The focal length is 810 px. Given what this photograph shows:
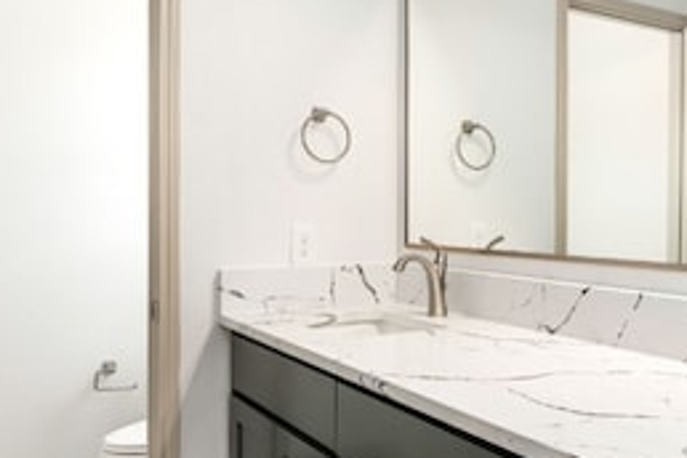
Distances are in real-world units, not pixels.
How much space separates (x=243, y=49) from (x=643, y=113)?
1129mm

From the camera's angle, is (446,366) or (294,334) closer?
(446,366)

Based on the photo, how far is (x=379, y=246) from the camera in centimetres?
247

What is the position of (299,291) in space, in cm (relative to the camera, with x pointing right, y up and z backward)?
(-10, -17, -233)

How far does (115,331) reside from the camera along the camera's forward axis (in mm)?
3078

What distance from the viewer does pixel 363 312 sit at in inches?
91.1

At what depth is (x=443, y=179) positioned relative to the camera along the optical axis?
2.29 meters

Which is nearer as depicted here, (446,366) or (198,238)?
(446,366)

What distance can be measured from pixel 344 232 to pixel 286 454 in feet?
2.49

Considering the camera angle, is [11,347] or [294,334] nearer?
[294,334]

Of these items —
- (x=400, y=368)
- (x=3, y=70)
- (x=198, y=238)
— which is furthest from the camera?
(x=3, y=70)

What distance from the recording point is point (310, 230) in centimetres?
237

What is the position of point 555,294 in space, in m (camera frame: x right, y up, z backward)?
(0.49, -0.15, -1.84)

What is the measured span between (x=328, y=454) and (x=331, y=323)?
1.87 ft

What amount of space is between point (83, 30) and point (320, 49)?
106 centimetres

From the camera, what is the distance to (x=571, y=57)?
180cm

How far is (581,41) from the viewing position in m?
1.77

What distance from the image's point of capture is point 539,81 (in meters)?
1.93

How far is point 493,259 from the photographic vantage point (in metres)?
2.12

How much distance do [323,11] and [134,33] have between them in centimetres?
100

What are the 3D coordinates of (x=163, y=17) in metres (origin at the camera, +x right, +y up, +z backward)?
(-0.43, 0.53, -2.19)

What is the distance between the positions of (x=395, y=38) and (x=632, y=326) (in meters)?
1.24

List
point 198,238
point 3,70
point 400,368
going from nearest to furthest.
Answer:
point 400,368 → point 198,238 → point 3,70
